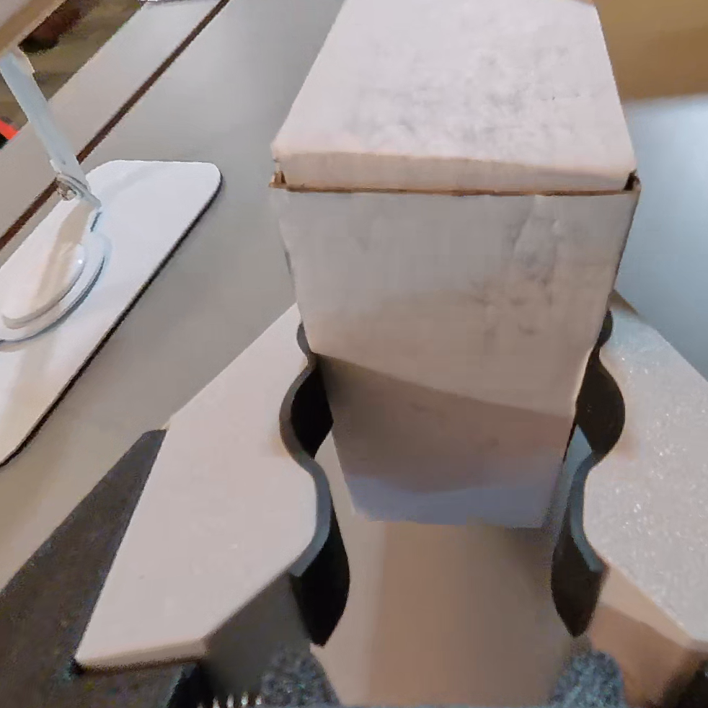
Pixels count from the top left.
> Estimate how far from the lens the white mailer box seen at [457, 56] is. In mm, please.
98 mm
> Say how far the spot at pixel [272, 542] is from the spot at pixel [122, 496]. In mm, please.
24 mm
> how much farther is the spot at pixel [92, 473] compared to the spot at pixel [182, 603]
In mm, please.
226 mm
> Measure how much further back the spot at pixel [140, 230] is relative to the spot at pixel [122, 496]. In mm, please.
316 mm
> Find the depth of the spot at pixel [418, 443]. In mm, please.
124 mm
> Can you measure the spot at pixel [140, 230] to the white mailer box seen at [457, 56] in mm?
340 mm
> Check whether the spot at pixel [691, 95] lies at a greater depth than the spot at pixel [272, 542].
Yes
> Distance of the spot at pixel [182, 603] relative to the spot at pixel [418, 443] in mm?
64 mm
